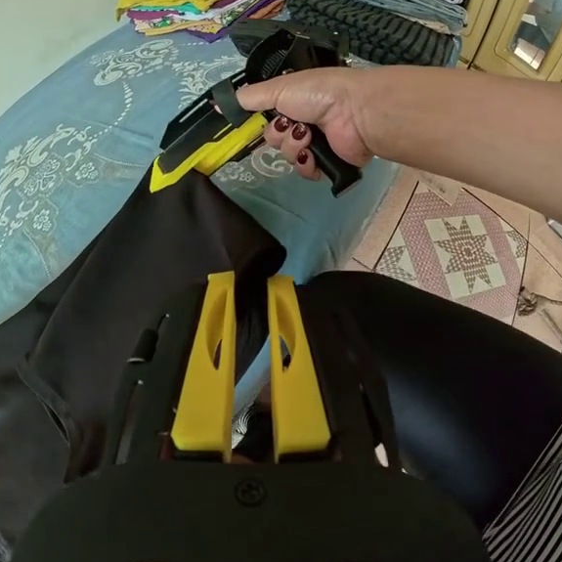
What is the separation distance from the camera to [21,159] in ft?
1.70

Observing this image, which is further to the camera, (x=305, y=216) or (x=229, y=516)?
(x=305, y=216)

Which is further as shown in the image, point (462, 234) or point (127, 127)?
point (462, 234)

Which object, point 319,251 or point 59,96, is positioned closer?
point 319,251

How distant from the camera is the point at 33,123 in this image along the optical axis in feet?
1.88

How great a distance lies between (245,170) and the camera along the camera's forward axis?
1.607 ft

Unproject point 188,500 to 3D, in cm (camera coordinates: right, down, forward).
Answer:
(-1.8, 4.5, 4.3)

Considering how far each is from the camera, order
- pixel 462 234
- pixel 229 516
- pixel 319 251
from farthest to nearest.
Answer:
pixel 462 234
pixel 319 251
pixel 229 516

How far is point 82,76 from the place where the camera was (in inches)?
25.93

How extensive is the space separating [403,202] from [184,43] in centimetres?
122.0

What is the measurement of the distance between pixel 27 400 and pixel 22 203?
1.581ft

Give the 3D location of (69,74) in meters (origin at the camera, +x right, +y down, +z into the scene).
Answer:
(-0.787, -0.813, 0.673)

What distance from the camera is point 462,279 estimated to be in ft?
4.03

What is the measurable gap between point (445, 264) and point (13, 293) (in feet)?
5.30

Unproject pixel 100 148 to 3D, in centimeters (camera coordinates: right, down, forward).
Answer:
(-42.5, -32.5, 52.3)

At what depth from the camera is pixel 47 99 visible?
2.036 feet

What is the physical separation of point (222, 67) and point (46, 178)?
56.2cm

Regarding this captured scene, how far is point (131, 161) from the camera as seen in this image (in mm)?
503

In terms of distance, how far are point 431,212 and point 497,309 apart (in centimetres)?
61.4

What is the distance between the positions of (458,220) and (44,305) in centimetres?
173.2

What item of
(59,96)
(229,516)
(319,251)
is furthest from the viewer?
(59,96)

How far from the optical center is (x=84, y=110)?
0.58 meters

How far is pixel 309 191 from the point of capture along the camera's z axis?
47.6 centimetres
